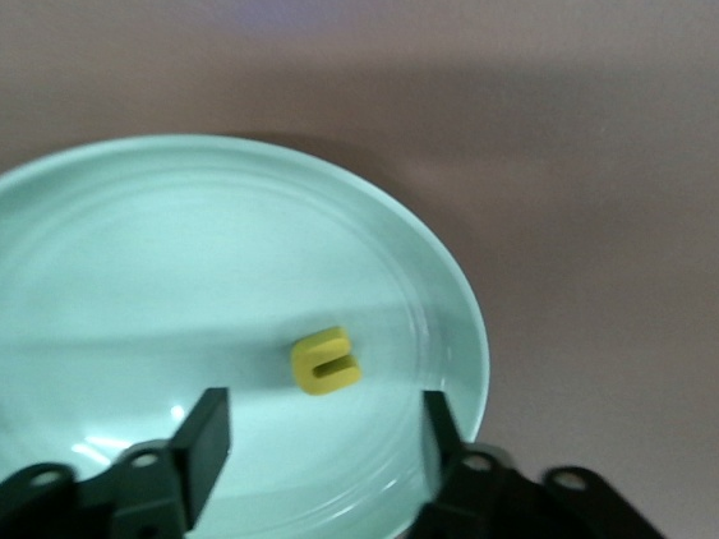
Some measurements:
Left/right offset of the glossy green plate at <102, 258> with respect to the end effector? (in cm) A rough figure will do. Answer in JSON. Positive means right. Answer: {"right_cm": -7}
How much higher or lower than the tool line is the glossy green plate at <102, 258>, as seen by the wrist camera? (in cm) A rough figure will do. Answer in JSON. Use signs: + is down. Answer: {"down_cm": -5}
